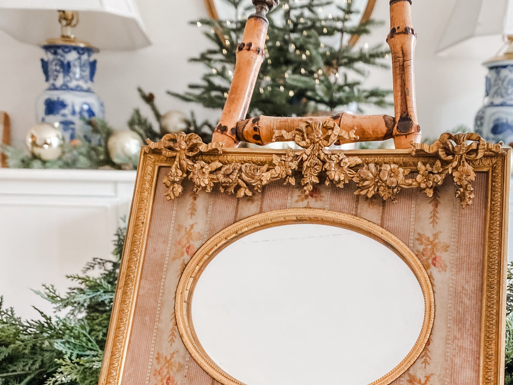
Operator: What depth does the camera see the carved floral garland @ (324,162) at?
Robot: roughly 26.8 inches
Operator: Tell me the actual length of the carved floral garland @ (324,162).
Robot: roughly 12.3 inches
